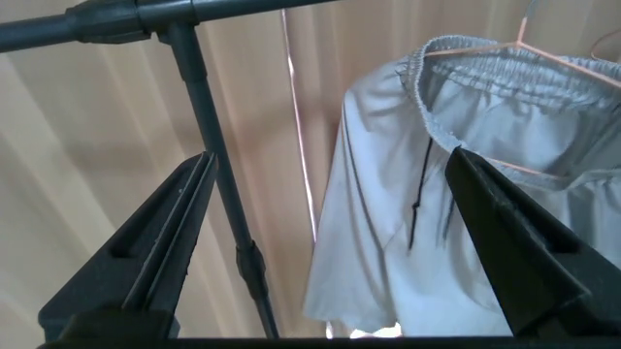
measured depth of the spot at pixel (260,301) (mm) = 430
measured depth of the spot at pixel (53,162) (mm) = 451
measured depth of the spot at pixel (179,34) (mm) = 249
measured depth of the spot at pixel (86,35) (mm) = 239
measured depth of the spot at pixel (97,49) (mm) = 391
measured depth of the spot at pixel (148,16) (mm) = 237
